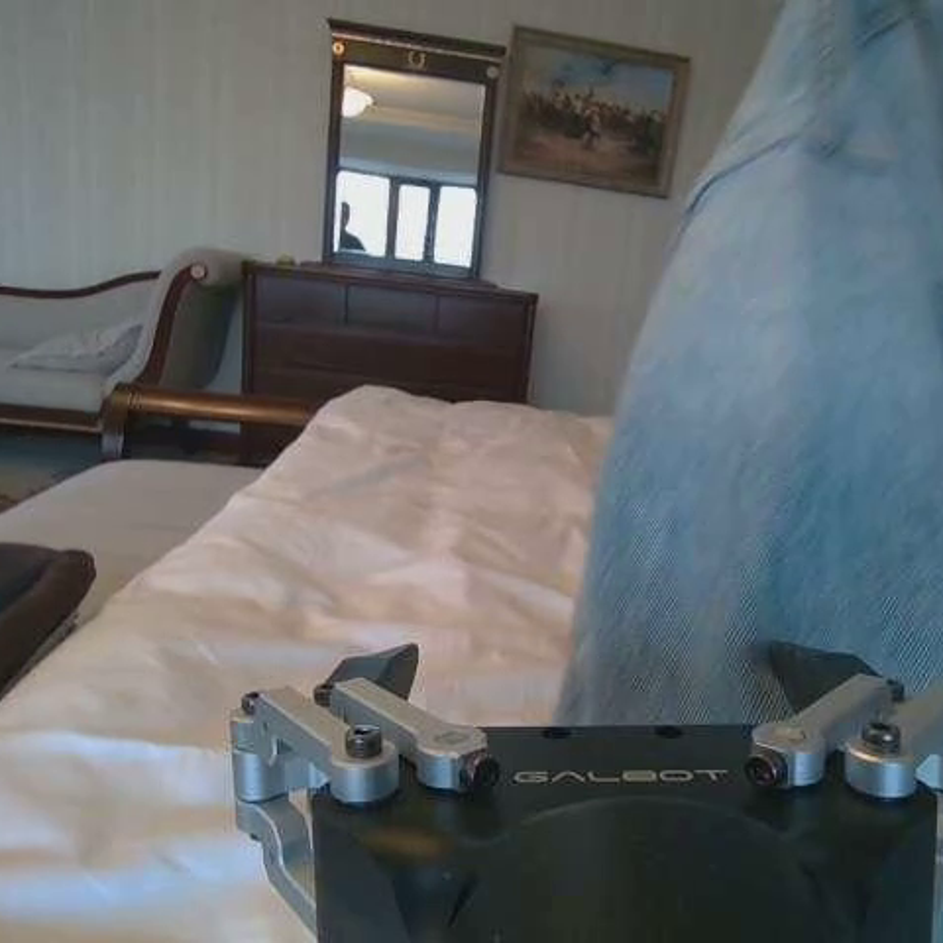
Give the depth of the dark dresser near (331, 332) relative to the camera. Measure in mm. 3073 millimetres
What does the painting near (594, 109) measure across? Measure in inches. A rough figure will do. 31 inches
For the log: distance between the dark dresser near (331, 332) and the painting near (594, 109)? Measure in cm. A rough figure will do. 155 centimetres
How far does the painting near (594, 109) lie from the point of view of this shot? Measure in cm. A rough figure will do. 343 centimetres
